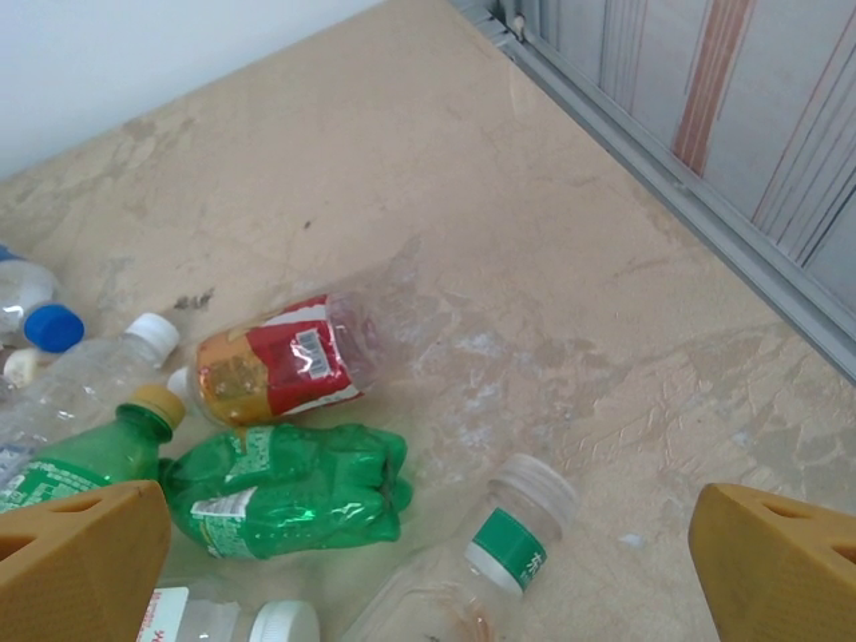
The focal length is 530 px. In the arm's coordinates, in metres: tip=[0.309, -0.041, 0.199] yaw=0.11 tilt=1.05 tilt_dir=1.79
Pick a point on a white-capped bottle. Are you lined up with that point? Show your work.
White-capped bottle: pixel (459, 589)
Where the gripper would land if lowered vertically: (501, 591)
Gap right in the picture ≈ -0.016 m
Gap up in the picture ≈ 0.000 m
Picture right, in the arm's axes = (cos(yaw), sin(yaw)) = (cos(0.11), sin(0.11)) = (0.994, 0.110)
Picture up, in the arm's axes = (-sin(yaw), cos(yaw)) = (-0.110, 0.994)
Move = gap right × picture right + gap up × picture up = -0.016 × (0.994, 0.110) + 0.000 × (-0.110, 0.994) = (-0.016, -0.002) m
Target = tip + move = (0.309, -0.041) + (-0.016, -0.002) = (0.293, -0.043) m
Length of the move = √((-0.016)² + (-0.002)²) = 0.016 m
Lined up (within 0.02 m)? 0.016 < 0.02, so yes
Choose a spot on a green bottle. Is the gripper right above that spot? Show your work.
Green bottle: pixel (262, 494)
Where the gripper would land if lowered vertically: (501, 591)
Gap right in the picture ≈ -0.110 m
Gap up in the picture ≈ 0.042 m
Picture right, in the arm's axes = (cos(yaw), sin(yaw)) = (cos(0.11), sin(0.11)) = (0.994, 0.110)
Picture up, in the arm's axes = (-sin(yaw), cos(yaw)) = (-0.110, 0.994)
Move = gap right × picture right + gap up × picture up = -0.110 × (0.994, 0.110) + 0.042 × (-0.110, 0.994) = (-0.114, 0.030) m
Target = tip + move = (0.309, -0.041) + (-0.114, 0.030) = (0.195, -0.011) m
Length of the move = √((-0.114)² + 0.030²) = 0.118 m
Lined up (within 0.02 m)? 0.118 ≥ 0.02, so no
